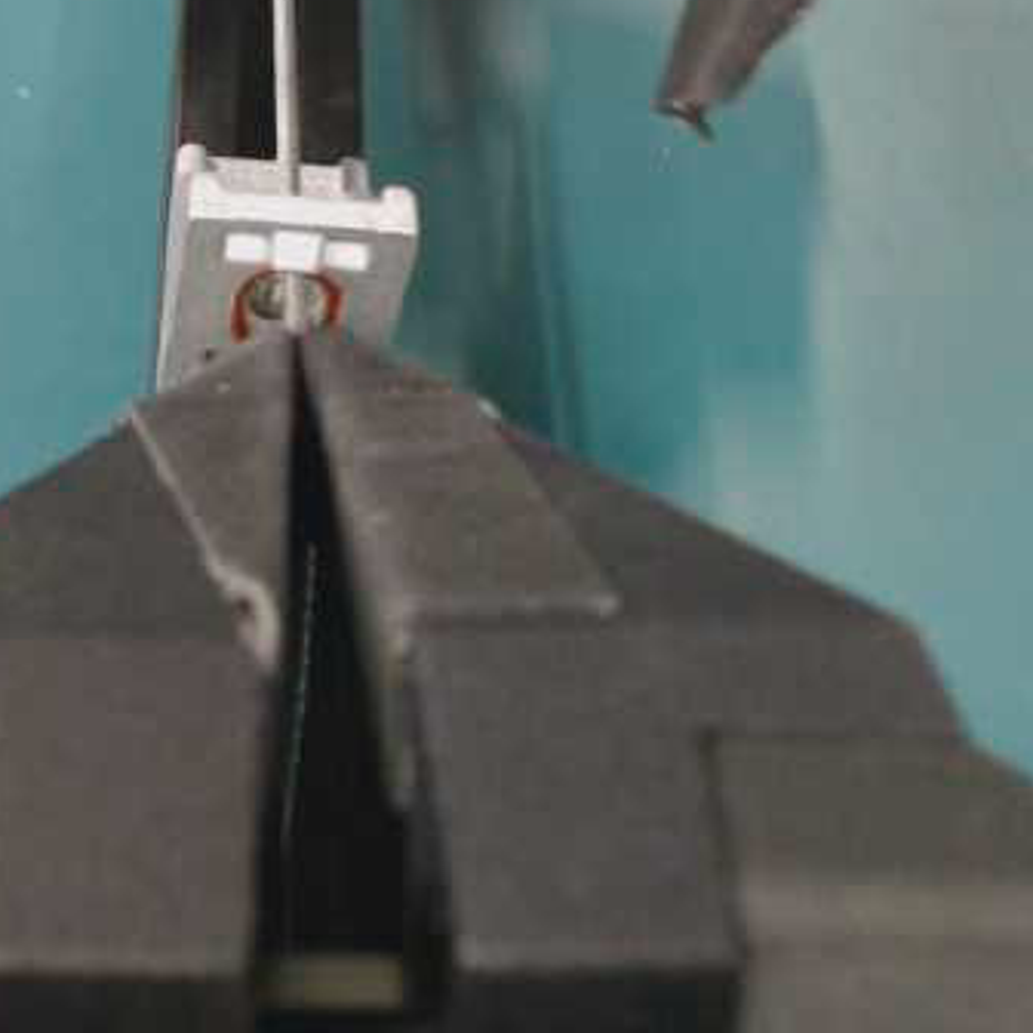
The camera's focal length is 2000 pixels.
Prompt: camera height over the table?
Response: 191 mm

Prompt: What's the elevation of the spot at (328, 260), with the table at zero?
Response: 60 mm

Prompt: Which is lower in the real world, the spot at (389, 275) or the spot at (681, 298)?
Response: the spot at (681, 298)

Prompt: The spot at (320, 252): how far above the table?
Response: 62 mm

